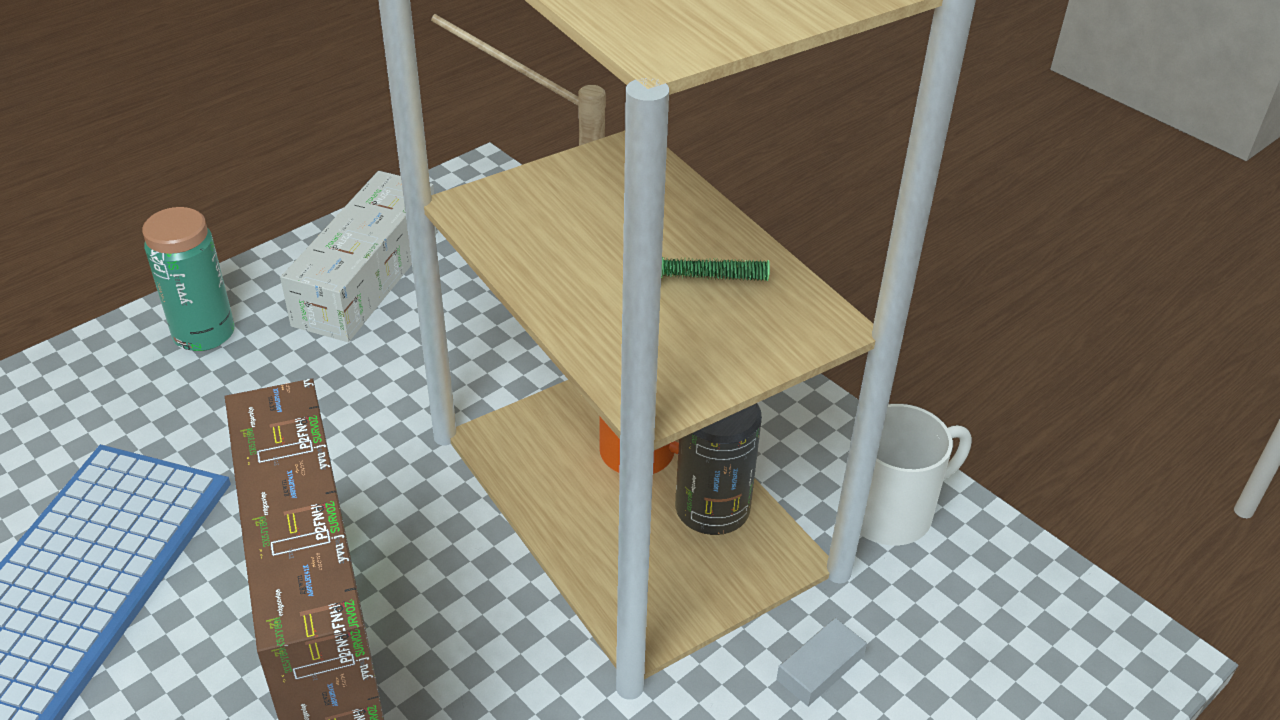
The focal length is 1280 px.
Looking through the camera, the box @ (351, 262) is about 50.0 in away.
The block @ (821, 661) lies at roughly 39.1 in from the camera.
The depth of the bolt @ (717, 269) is 36.4 in.
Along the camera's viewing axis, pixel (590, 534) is 43.2 in out.
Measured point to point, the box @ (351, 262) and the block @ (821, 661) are 23.9 in apart.
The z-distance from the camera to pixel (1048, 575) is 42.7 in.
